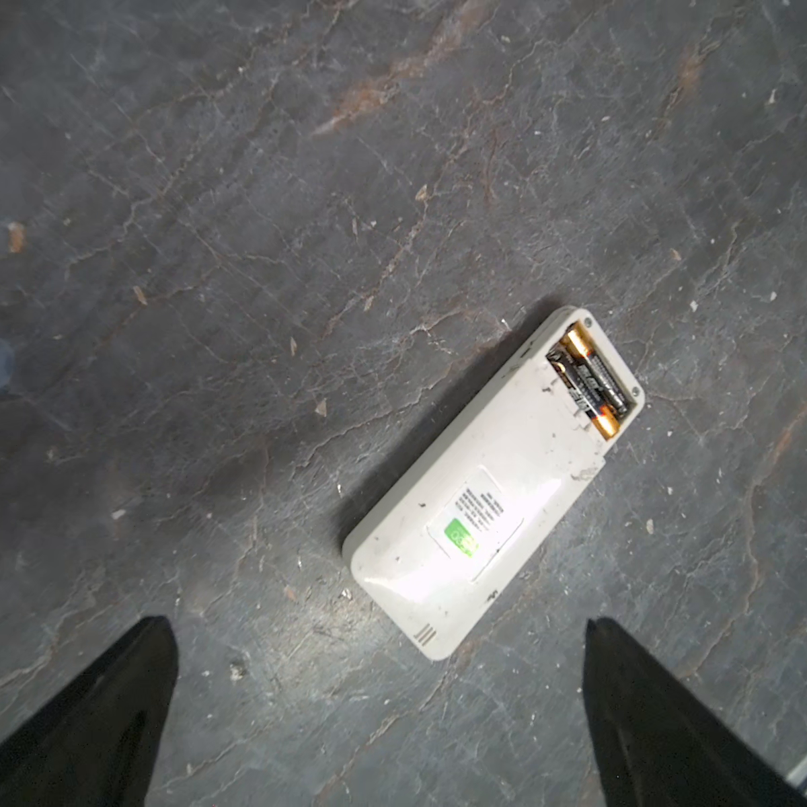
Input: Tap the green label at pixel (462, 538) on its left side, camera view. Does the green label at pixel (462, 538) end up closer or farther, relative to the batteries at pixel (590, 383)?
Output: Closer
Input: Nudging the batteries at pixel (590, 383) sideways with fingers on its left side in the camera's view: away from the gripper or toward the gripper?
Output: Away from the gripper
